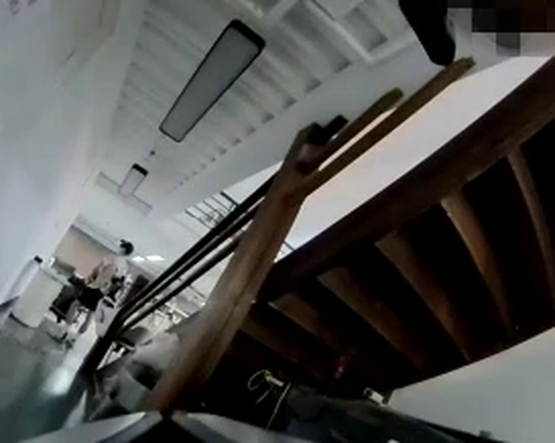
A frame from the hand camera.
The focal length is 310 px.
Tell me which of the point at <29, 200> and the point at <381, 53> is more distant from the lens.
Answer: the point at <29, 200>
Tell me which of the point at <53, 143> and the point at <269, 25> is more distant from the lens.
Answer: the point at <53, 143>
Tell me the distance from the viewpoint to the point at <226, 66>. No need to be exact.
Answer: 1.5 m
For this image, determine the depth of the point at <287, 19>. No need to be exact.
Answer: 1.5 m
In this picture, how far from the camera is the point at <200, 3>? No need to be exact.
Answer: 1.5 m
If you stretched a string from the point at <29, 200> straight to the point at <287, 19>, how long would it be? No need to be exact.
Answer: 2.0 m
